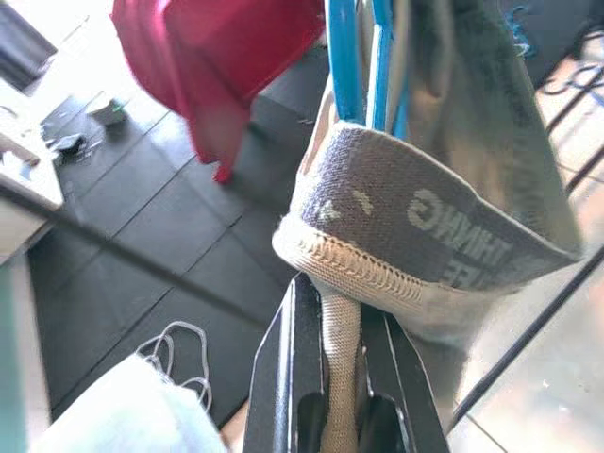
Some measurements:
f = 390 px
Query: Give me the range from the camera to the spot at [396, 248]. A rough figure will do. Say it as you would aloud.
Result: seventy-eight millimetres
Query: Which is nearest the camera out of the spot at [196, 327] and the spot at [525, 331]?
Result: the spot at [525, 331]
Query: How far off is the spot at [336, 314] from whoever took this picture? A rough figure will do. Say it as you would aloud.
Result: seventy-four millimetres
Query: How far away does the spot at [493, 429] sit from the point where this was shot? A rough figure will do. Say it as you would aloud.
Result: six hundred seventy-two millimetres
